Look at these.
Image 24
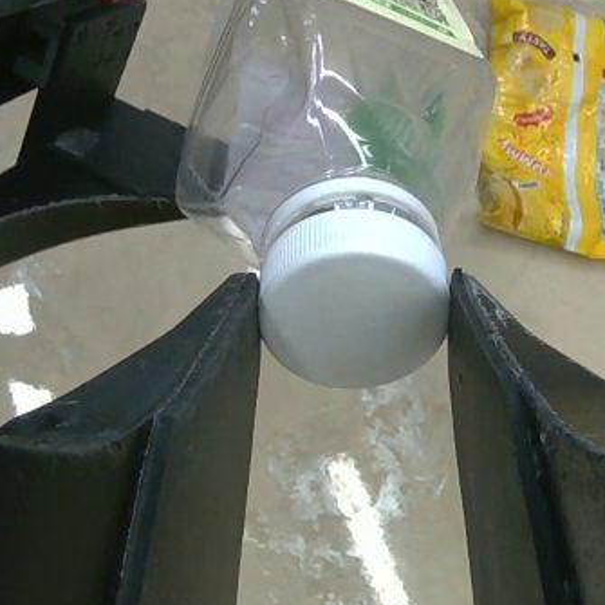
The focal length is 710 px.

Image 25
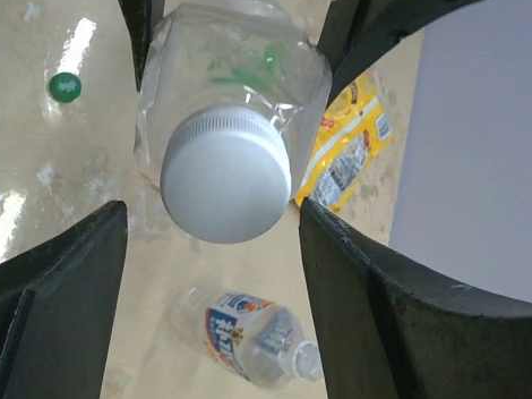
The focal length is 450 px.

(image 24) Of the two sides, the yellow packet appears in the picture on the right.
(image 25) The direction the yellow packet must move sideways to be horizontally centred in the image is left.
